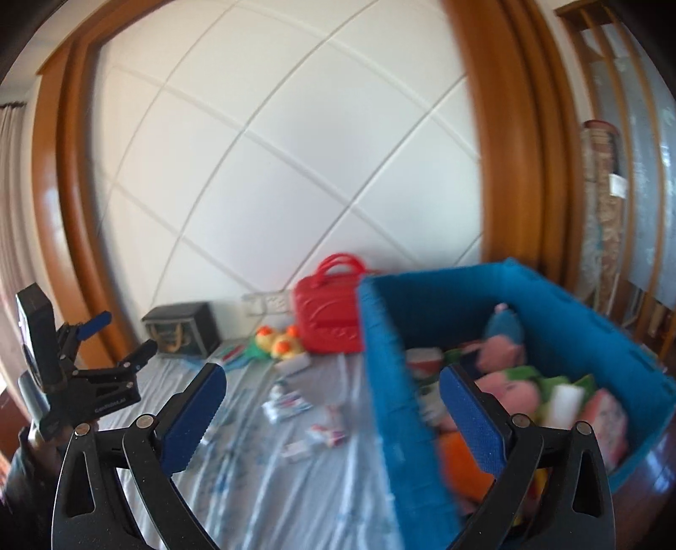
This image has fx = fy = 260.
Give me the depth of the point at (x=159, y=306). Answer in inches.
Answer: 35.5 in
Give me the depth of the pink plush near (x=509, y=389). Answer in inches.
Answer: 10.5 in
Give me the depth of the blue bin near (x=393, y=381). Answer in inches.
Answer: 10.7 in
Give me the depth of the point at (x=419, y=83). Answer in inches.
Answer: 24.2 in
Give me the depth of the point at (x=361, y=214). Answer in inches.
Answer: 31.1 in
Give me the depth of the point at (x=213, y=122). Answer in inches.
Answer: 25.8 in
